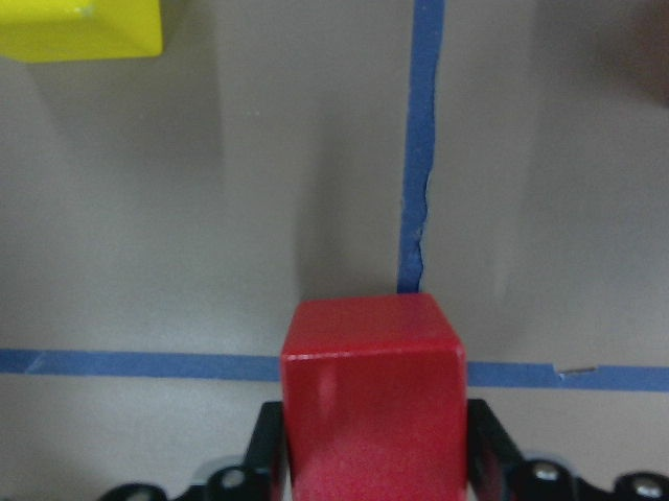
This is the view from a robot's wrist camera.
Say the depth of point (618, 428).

about 184 millimetres

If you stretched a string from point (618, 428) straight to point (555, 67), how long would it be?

about 135 millimetres

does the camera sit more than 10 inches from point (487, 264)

nope

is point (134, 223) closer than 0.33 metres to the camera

yep

